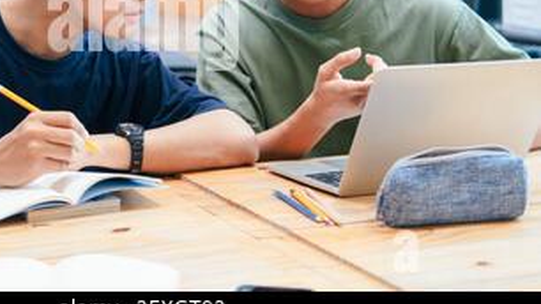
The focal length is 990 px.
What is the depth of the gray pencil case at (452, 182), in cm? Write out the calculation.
Edges: (377, 192), (528, 183)
True span ≈ 18.9 cm
Span in pixels = √((528 − 377)² + (192 − 183)²) = 151 px
Depth = focal length × true span ÷ span in pixels = 990 × 18.9 ÷ 151 = 123.9 cm
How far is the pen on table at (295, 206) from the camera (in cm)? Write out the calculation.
Edges: (275, 190), (320, 220)
True span ≈ 7.3 cm
Span in pixels = √((320 − 275)² + (220 − 190)²) = 54 px
Depth = focal length × true span ÷ span in pixels = 990 × 7.3 ÷ 54 = 133.8 cm
